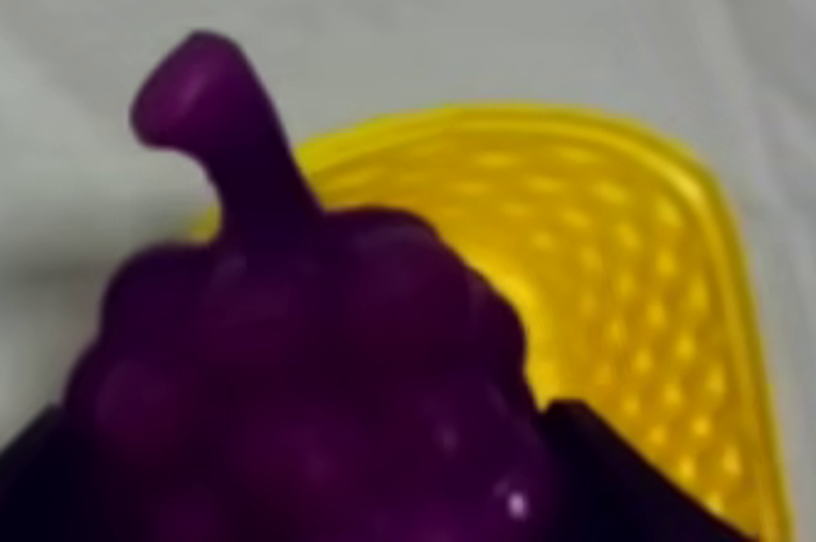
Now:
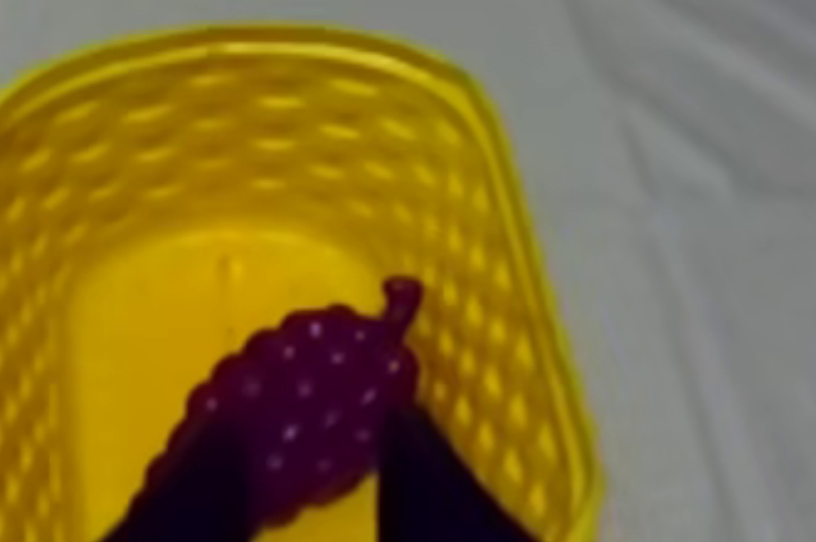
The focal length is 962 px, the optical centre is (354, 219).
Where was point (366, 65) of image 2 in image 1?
[598, 142]
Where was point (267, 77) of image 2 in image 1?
[493, 144]
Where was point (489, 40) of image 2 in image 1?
[639, 4]
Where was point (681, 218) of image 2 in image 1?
[812, 222]
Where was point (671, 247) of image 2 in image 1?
[803, 256]
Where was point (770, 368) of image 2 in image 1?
out of view
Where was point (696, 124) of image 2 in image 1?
out of view
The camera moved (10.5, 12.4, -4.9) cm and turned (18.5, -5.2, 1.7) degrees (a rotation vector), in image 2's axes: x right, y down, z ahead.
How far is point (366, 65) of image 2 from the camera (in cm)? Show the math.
Same point in image 1: (598, 142)
Lens distortion: small
Corrected for the turn = (598, 142) rotated by (-18.5, 5.2, -1.7) degrees = (704, 451)
Disparity in y = 451 - 65 = 386 px
Pixels from centre = 451 - 219 = 232 px
Depth = (focal length * move down - pixels from centre * move ahead) / disparity = (962 * 12.4 - 232 * (-4.9)) / 386 = (11928.8 - (-1136.8)) / 386 = 13065.6 / 386 = 33.8 cm
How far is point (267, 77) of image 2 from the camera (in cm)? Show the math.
Same point in image 1: (493, 144)
Lens distortion: small
Corrected for the turn = (493, 144) rotated by (-18.5, 5.2, -1.7) degrees = (592, 456)
Disparity in y = 456 - 77 = 379 px
Pixels from centre = 456 - 219 = 237 px
Depth = (focal length * move down - pixels from centre * move ahead) / disparity = (962 * 12.4 - 237 * (-4.9)) / 379 = (11928.8 - (-1161.3)) / 379 = 13090.1 / 379 = 34.5 cm
